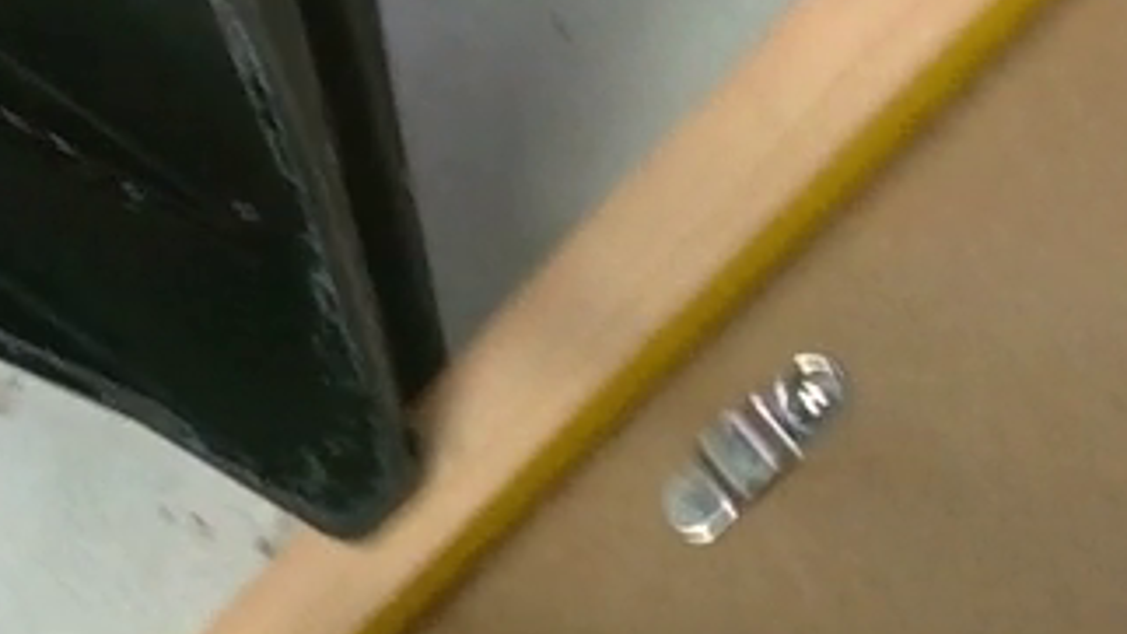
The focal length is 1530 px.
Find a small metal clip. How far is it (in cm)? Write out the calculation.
Location: (754, 439)
Edges: (672, 525), (835, 361)
Size in pixels = sqrt((835 - 672)^2 + (525 - 361)^2) = 231 px
True size: about 2.3 cm
Distance = focal length * true size / size in pixels = 1530 * 2.3 / 231 = 15.2 cm
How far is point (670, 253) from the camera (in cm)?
15.3
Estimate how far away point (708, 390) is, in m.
0.159
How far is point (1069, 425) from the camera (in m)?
0.139
